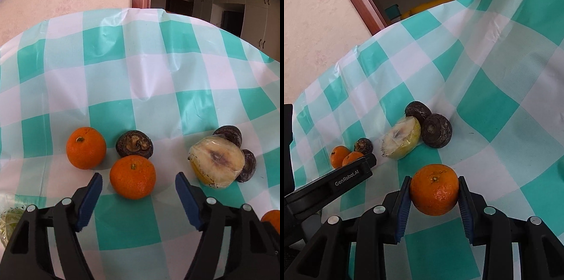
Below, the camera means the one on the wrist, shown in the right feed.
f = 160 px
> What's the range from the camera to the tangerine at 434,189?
10 cm
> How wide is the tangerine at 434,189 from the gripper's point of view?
3 cm
